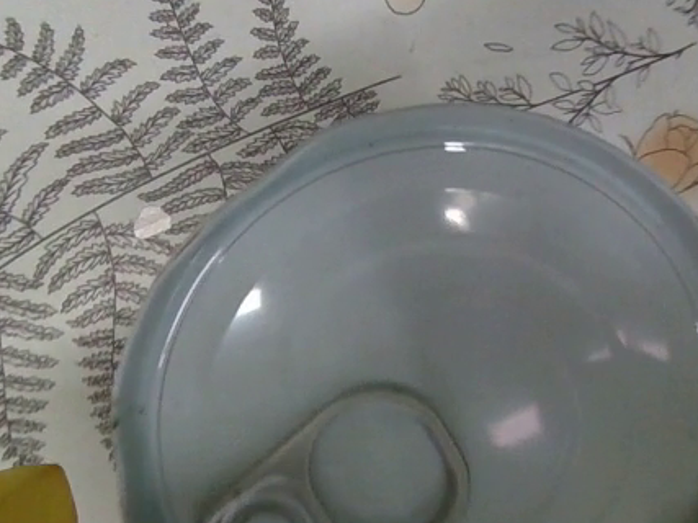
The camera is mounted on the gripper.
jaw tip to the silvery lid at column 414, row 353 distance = 2.3 cm.
